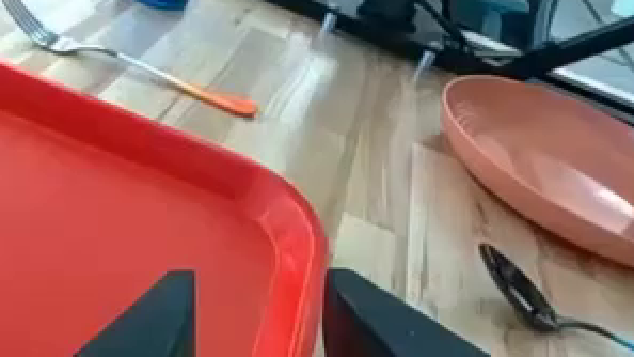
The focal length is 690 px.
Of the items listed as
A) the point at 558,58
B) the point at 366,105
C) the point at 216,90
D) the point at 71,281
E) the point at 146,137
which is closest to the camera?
the point at 71,281

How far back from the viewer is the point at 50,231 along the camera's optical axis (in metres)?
0.324

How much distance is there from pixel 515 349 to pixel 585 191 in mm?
259

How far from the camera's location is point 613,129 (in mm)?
684

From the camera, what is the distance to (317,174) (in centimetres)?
47.2

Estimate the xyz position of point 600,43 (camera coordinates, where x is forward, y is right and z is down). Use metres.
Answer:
(0.729, 0.273, -0.132)

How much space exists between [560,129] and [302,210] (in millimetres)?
373

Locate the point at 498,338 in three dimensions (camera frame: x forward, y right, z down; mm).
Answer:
(397, 97, 88)

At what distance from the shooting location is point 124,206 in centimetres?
36.3

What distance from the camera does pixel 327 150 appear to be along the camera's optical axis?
0.509m

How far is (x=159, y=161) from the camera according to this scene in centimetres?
40.0

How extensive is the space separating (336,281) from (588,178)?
0.580 m

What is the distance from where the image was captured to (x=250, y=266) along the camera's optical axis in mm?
363

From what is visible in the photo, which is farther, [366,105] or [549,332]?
[366,105]

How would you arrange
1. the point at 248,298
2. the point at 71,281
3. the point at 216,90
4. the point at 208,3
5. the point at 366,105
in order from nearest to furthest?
the point at 71,281
the point at 248,298
the point at 216,90
the point at 366,105
the point at 208,3

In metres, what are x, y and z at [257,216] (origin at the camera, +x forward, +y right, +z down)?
(0.397, -0.036, 0.022)

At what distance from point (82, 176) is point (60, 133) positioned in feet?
0.139

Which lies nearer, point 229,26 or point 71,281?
point 71,281

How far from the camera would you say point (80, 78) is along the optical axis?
1.517 feet

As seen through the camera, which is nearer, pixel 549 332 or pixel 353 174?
pixel 549 332

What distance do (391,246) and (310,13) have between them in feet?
1.270

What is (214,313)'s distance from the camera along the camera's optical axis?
32.5 centimetres

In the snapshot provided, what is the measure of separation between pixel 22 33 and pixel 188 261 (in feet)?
0.836
